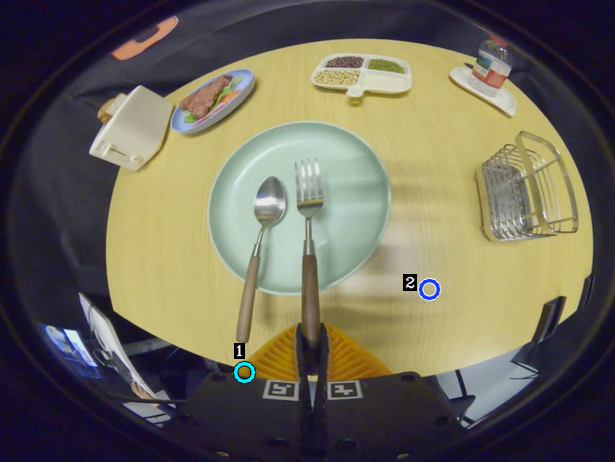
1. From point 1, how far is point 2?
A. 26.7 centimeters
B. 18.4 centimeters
B. 18.4 centimeters
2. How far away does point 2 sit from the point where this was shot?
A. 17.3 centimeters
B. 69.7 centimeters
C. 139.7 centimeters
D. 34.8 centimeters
A. 17.3 centimeters
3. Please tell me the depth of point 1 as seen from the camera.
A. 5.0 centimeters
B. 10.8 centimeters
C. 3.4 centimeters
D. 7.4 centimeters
D. 7.4 centimeters
